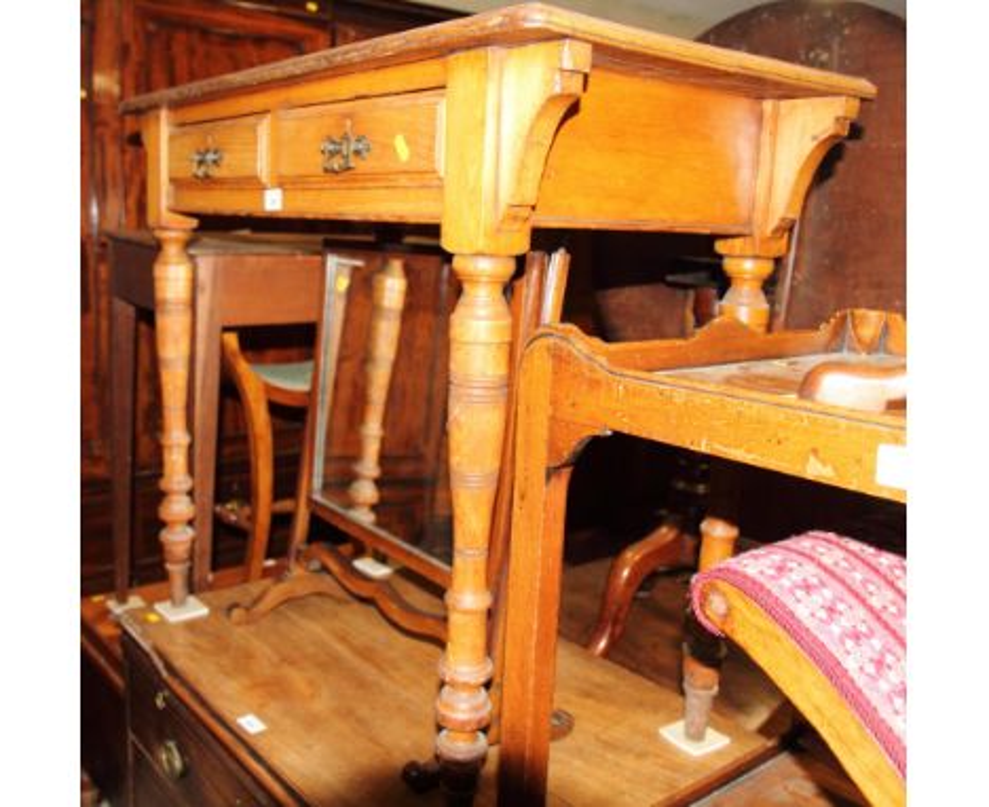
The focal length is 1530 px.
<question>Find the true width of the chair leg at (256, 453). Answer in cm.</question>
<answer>3.6 centimetres</answer>
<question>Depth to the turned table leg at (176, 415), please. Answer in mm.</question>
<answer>2242 millimetres</answer>
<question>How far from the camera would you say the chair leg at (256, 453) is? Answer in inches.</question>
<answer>92.8 inches</answer>
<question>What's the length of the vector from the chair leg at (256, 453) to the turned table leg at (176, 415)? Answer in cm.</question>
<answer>16.3 centimetres</answer>
